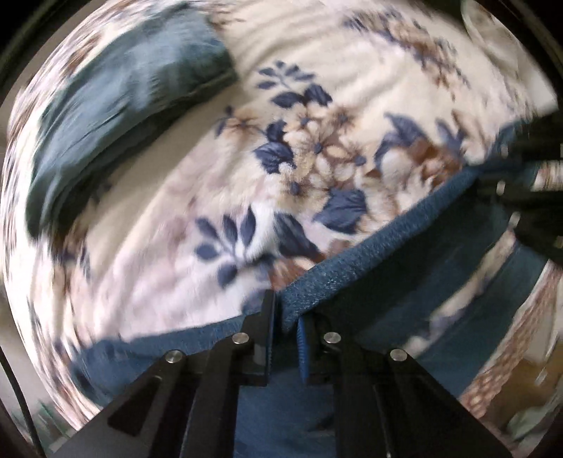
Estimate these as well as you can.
Operator: Judging from the image, how far is point (211, 227) from point (380, 206) (centimetres)?
Robot: approximately 14.5 cm
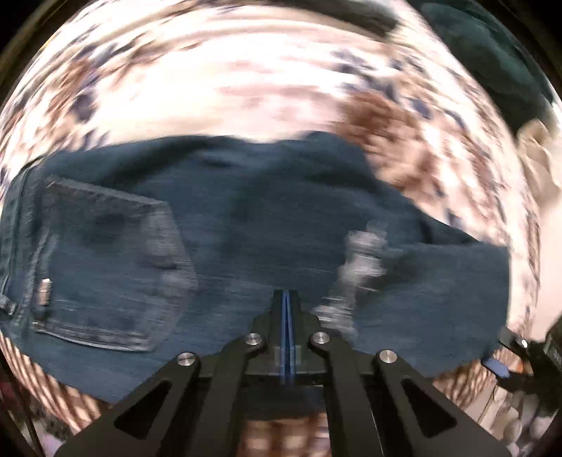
Operator: Judging from the image, how far is point (264, 168) from point (395, 200) (centimetres)?
Robot: approximately 10.6 cm
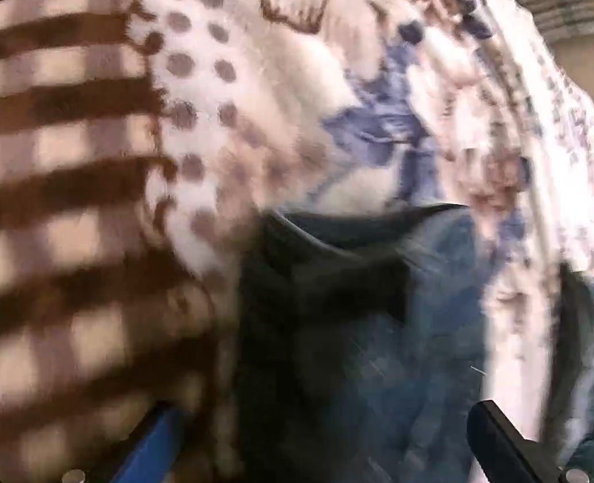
Operator: Judging from the image, how far is point (102, 349) from point (156, 240) (centimetres)?
Robot: approximately 3.8 cm
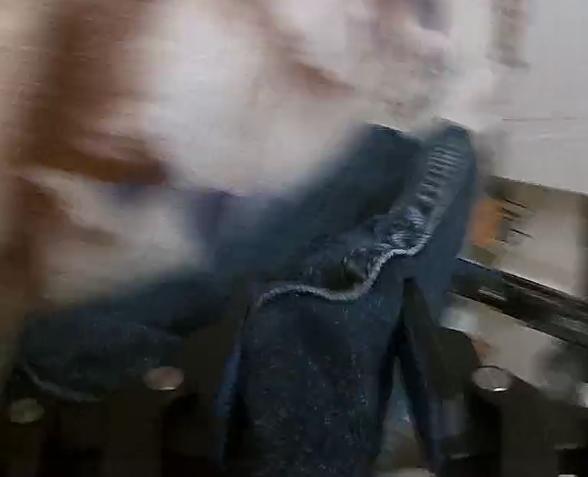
Operator: Judging from the image, how far is point (259, 347) from point (291, 151) (centimetres)?
Robot: approximately 7.2 cm
